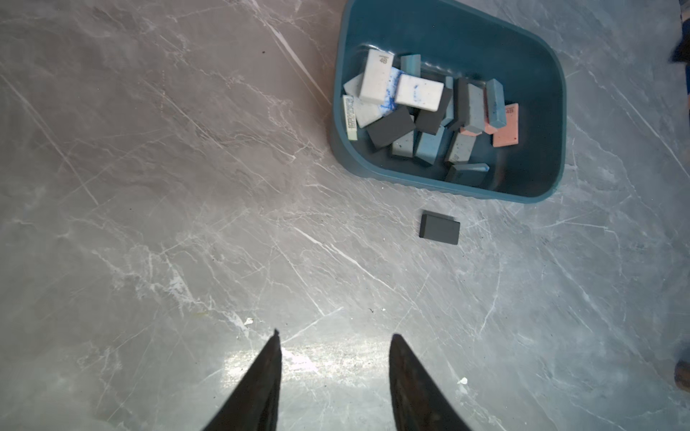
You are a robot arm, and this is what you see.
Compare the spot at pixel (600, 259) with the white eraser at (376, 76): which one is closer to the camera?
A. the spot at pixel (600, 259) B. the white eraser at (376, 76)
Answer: B.
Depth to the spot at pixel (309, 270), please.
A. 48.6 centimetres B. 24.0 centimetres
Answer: B.
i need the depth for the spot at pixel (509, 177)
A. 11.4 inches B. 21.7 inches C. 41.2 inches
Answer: A.
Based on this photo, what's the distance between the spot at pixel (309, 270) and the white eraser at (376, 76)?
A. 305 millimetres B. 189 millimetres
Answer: B.
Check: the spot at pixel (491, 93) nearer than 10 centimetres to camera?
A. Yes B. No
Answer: B.
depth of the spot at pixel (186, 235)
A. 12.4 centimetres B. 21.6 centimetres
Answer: B.
